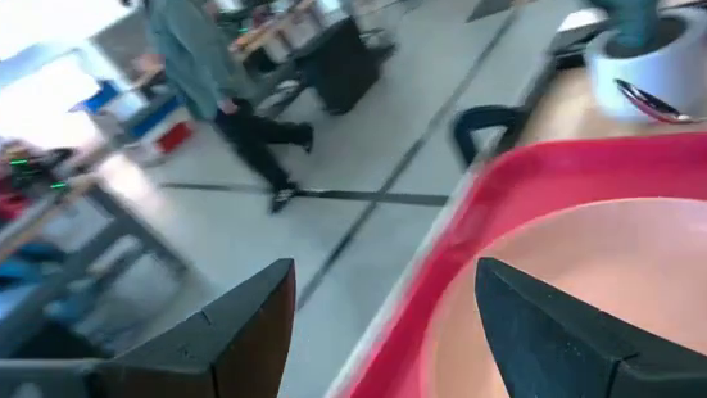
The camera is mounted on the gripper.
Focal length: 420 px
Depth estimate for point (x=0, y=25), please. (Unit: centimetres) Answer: I'd estimate 416.4 centimetres.
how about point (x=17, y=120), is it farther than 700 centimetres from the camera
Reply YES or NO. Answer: NO.
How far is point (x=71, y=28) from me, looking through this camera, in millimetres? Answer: I'd say 4495 millimetres.
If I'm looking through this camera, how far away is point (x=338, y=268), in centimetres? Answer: Looks like 204.0 centimetres.
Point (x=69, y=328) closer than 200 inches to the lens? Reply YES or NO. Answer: YES.
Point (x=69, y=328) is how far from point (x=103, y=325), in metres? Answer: Best guess: 0.491 metres.
